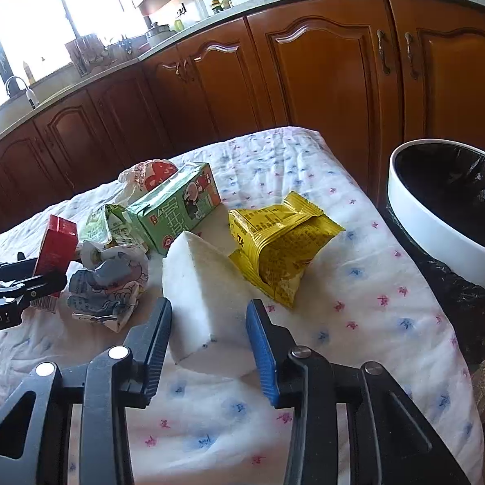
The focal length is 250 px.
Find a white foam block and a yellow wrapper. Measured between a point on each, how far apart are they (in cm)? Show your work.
White foam block: pixel (202, 290), depth ~ 11.2 cm
Yellow wrapper: pixel (277, 241), depth ~ 13.5 cm
Gap in the image plane ~ 4.6 cm
Depth gap = 13.5 - 11.2 = 2.3 cm
Straight-line distance = sqrt(gap in the image plane**2 + depth gap**2) = sqrt(4.6**2 + 2.3**2) = 5.1 cm
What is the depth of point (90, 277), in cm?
15.9
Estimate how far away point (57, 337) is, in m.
0.181
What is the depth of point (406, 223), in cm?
14.2
